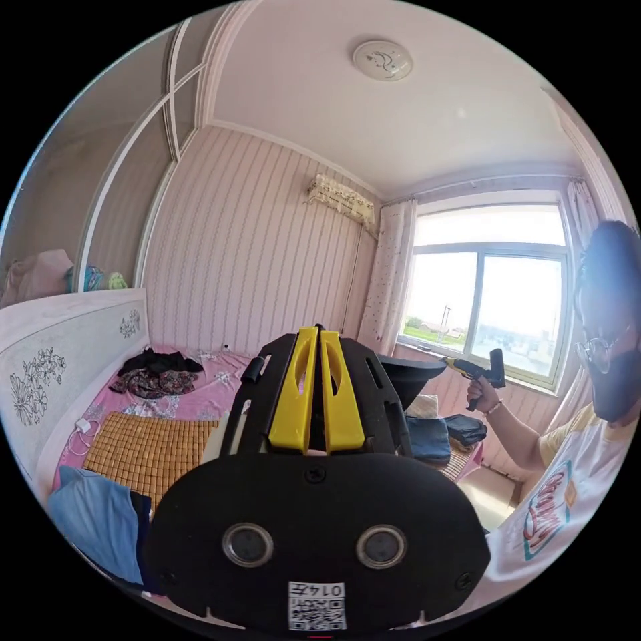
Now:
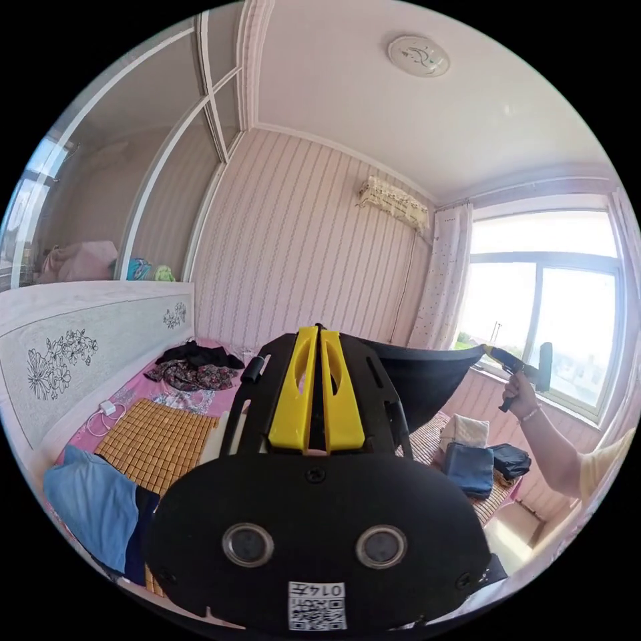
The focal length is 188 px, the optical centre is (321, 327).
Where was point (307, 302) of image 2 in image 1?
[258, 300]
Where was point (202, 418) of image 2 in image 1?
[172, 423]
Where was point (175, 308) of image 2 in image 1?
[129, 316]
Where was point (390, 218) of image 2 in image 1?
[337, 214]
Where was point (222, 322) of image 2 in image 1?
[175, 326]
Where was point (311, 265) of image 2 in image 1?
[260, 263]
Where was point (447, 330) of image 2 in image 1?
[394, 316]
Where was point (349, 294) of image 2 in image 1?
[298, 289]
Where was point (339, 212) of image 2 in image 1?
[287, 210]
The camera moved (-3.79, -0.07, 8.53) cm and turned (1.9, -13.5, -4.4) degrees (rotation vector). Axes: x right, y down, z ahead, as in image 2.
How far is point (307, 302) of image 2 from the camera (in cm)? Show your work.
Same point in image 1: (258, 300)
Lens distortion: small
Without the rotation = (258, 300) rotated by (-1.9, 13.5, 4.4) degrees = (306, 305)
Parallax in y = 305 - 302 = 3 px, too small to triangulate
Depth by eye ~ 205.5 cm
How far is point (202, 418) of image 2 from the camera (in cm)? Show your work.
Same point in image 1: (172, 423)
Lens distortion: too large to triangulate
Depth by eye ~ 72.9 cm
